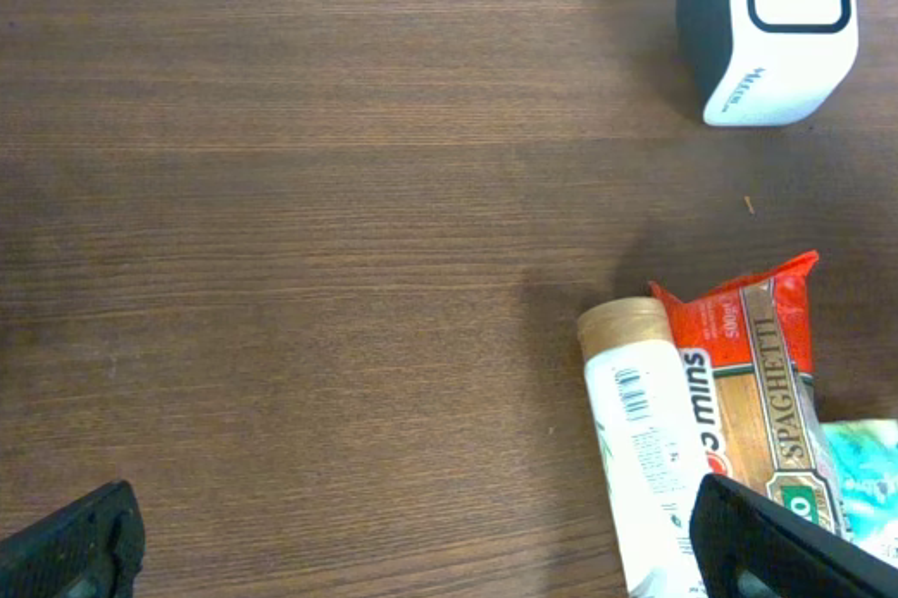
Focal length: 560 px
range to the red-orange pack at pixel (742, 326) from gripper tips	10 inches
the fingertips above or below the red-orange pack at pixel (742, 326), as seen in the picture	below
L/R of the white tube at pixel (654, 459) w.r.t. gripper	right
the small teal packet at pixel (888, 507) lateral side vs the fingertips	right
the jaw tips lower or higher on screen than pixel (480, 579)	higher
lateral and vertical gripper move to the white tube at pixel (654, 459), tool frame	4 inches to the right / 4 inches down
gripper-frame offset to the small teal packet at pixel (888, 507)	9 inches to the right / 6 inches down / 6 inches forward
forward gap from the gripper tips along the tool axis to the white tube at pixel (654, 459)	6 inches
